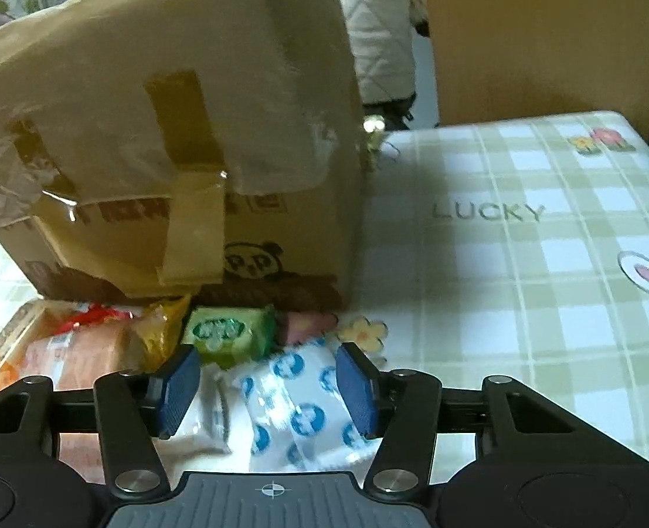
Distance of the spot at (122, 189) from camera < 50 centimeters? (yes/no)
Yes.
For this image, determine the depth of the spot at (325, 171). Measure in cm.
Around 23.3 centimeters.
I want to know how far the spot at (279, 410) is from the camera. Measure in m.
Around 0.223 meters.
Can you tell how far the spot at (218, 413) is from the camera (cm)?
Around 25.4 centimeters.
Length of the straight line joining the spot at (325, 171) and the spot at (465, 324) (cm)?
Around 13.7 centimeters.
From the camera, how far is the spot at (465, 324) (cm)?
Around 27.9 centimeters.
